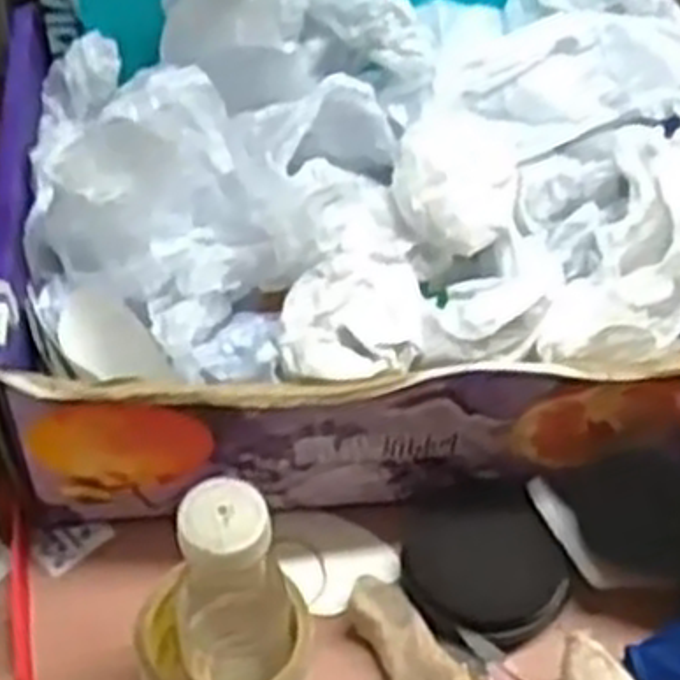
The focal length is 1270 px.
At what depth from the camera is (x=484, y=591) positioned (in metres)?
0.719

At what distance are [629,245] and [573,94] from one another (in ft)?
0.359

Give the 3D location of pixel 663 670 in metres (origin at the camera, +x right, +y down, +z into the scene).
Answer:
(0.173, 0.177, 0.675)

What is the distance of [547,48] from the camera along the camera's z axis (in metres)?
0.743

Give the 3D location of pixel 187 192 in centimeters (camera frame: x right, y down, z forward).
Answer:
(-8.9, -8.6, 75.2)

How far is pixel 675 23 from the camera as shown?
0.747 m

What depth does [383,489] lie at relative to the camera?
2.427ft

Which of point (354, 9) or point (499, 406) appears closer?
point (499, 406)

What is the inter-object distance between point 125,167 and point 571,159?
0.850 feet

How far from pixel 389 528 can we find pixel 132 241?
223 mm

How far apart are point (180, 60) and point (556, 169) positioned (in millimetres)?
225

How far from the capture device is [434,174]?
69.0 cm

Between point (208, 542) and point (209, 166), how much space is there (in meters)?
0.279

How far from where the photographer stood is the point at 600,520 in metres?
0.729

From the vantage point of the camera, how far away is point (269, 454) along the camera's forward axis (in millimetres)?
692

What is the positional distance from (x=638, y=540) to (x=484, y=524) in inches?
3.44

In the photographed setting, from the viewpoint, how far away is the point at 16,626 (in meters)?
0.685

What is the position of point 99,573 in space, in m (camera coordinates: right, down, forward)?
(-0.142, 0.138, 0.743)

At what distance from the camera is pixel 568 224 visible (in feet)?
2.431
